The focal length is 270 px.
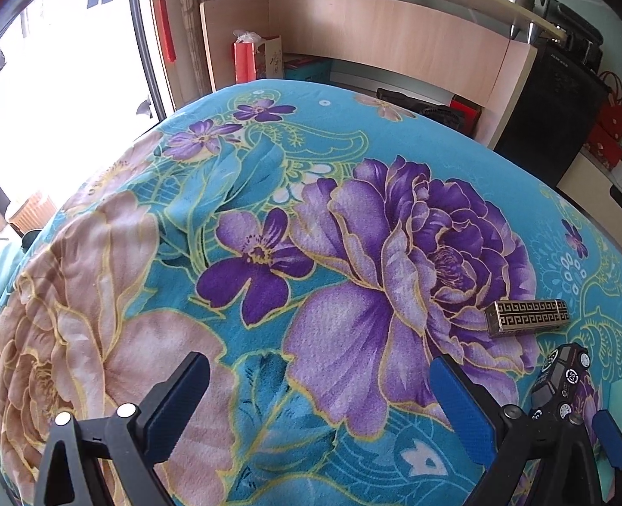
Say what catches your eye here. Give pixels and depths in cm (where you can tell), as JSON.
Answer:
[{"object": "bright window", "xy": [54, 81]}, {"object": "gold box", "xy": [527, 317], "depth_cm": 12.4}, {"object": "car", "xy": [559, 379]}]

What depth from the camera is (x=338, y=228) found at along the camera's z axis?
6.59 inches

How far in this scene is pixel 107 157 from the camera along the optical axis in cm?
110.4

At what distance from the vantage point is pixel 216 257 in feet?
0.490

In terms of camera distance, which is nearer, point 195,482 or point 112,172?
point 195,482

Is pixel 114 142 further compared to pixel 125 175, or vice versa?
pixel 114 142

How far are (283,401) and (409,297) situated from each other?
89 mm

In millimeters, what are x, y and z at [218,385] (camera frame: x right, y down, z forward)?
(-46, 64, 112)

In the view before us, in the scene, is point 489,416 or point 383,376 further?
point 383,376

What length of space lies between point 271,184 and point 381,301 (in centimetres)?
11.2

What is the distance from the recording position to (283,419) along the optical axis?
0.105m

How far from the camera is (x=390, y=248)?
16.0 centimetres

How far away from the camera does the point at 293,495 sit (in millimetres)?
83

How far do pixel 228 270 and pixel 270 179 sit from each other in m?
0.080

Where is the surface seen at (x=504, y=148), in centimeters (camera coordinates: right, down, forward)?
(81.8, -47.2, 84.8)

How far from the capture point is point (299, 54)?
1161 mm

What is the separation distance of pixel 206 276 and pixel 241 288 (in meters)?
0.023

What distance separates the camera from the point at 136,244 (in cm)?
14.8
